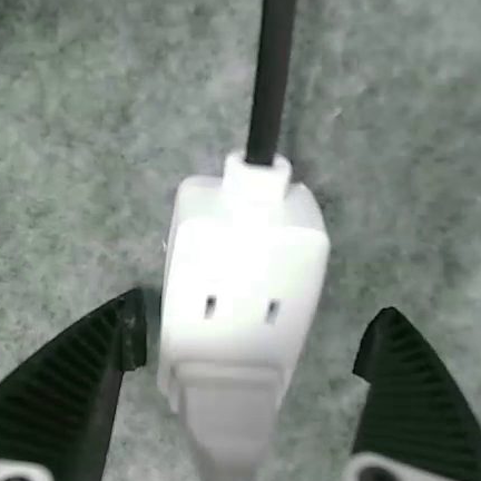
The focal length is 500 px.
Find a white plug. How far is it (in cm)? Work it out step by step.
Pixel: (247, 244)
Edges: (162, 307), (307, 333)
Apparent size = √((307 - 162)² + (333 - 307)²) = 147 px
Real size ≈ 3.0 cm
Depth = focal length × real size / apparent size = 500 × 3.0 / 147 = 10.2 cm
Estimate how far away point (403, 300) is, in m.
0.13
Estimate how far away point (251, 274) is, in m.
0.10
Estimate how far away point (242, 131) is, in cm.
10.8
